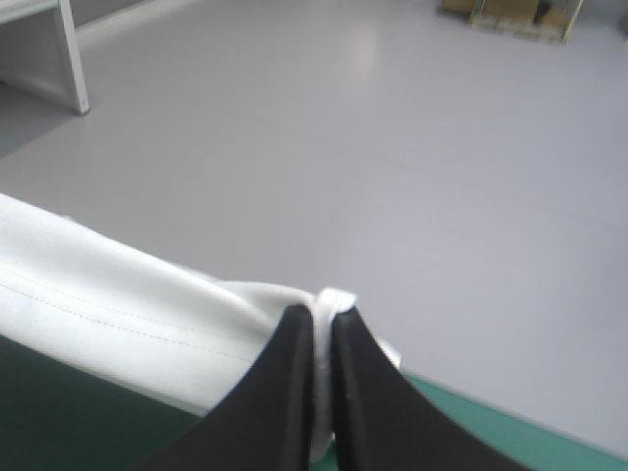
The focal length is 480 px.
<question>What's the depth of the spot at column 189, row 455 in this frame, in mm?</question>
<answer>I'd estimate 62 millimeters.</answer>
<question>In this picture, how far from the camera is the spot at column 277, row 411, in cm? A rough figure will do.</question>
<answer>It's roughly 7 centimeters from the lens.</answer>
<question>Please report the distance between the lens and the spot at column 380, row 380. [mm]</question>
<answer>The camera is 84 millimeters from the spot at column 380, row 380.</answer>
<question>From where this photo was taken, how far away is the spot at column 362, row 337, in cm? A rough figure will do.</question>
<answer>10 centimeters.</answer>
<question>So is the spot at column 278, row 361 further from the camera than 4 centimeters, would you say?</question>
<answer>yes</answer>
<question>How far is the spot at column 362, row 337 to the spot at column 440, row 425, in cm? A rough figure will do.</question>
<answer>Approximately 3 centimeters.</answer>
